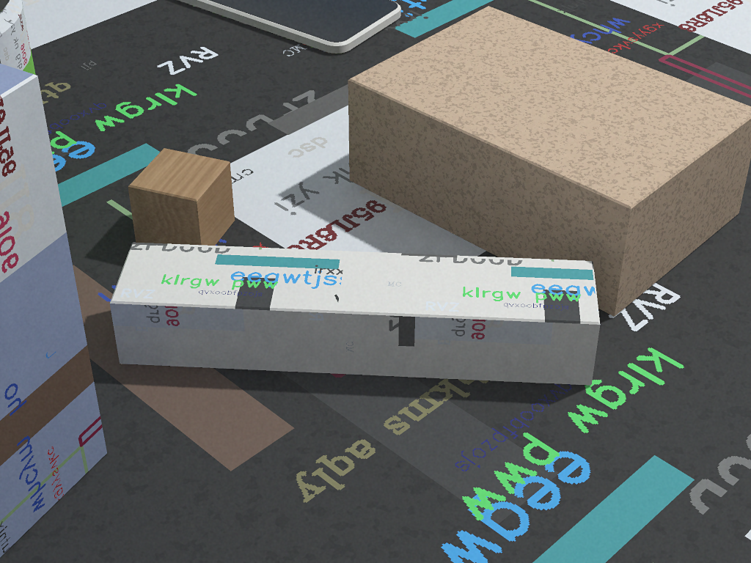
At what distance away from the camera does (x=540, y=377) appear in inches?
21.81

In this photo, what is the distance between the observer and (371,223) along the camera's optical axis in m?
0.653

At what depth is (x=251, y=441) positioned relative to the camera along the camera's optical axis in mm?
529

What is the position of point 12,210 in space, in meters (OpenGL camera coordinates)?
(-0.121, 0.024, -0.424)

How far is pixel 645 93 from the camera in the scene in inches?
24.92

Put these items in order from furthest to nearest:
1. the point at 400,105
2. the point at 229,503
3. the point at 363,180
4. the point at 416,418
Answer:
the point at 363,180, the point at 400,105, the point at 416,418, the point at 229,503

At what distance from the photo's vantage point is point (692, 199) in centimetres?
60.3

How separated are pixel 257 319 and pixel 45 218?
0.419 feet

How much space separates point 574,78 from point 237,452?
26.5cm

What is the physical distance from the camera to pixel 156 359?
22.16 inches

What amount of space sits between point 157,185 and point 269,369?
0.379ft

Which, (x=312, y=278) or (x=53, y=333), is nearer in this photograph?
(x=53, y=333)

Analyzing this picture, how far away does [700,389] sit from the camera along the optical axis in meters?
0.554

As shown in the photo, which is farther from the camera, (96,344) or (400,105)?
(400,105)

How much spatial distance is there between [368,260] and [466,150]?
8.2cm

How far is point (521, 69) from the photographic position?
652mm

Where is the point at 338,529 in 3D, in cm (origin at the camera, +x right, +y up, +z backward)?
(-1.4, -9.6, -49.1)
